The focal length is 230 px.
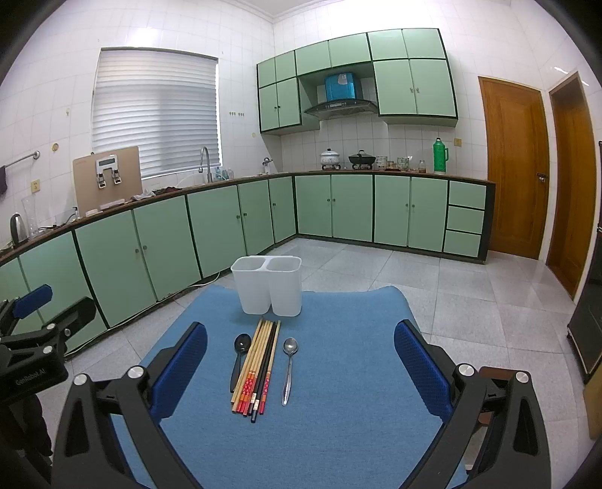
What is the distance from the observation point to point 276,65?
2.17 m

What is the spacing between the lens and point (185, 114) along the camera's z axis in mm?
1781

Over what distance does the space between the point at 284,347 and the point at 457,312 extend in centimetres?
128.4

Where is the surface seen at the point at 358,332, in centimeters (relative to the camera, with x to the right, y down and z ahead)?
(11.8, 15.7, 44.6)

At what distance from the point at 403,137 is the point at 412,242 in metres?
1.21

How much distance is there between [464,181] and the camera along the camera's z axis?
5.173ft

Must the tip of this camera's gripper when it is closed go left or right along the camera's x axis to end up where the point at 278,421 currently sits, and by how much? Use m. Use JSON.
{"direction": "left", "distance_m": 0.033}

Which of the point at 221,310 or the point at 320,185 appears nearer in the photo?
the point at 221,310

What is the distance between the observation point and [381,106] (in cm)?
181.8

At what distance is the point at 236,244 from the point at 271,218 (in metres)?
0.53

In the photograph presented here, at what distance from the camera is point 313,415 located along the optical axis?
10.84 inches

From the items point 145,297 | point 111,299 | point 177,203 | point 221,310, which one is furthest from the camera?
point 177,203

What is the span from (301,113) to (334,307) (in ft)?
8.29

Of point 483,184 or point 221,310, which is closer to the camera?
point 221,310

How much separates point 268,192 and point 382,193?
112.1cm

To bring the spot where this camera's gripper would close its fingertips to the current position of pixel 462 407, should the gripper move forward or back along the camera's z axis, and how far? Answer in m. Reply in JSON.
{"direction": "back", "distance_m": 0.082}

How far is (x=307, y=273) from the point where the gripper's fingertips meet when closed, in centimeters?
174.7

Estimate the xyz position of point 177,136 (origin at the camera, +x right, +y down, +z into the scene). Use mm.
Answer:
(-1189, -1149, 1788)

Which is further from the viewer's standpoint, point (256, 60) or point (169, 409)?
point (256, 60)

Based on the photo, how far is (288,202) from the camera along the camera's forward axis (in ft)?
8.39

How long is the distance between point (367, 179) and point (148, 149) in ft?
6.87

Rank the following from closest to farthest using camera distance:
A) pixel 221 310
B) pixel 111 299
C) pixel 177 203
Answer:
pixel 221 310 → pixel 111 299 → pixel 177 203

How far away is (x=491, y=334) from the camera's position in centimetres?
92.3

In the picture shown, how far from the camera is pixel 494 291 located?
129.0cm

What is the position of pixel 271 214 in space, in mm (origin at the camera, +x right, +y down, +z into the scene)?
(-293, -425, 2336)

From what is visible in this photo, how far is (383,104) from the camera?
1800mm

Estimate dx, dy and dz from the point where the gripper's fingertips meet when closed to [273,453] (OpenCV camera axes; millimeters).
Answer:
(-36, 220, 87)
